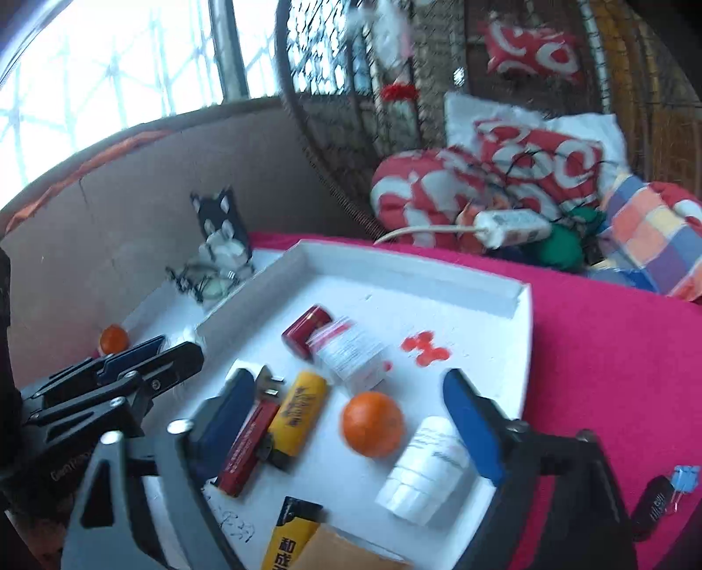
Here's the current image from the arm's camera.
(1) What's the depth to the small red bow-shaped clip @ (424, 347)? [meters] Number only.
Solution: 0.214
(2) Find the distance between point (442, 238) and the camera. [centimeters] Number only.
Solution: 33.1
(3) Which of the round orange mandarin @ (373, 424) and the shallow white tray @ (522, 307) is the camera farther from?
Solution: shallow white tray
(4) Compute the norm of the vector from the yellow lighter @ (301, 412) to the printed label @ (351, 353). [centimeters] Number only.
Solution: 5.5
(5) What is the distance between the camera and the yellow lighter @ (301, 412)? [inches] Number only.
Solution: 6.8
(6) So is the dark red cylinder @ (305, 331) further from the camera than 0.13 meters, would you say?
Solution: yes
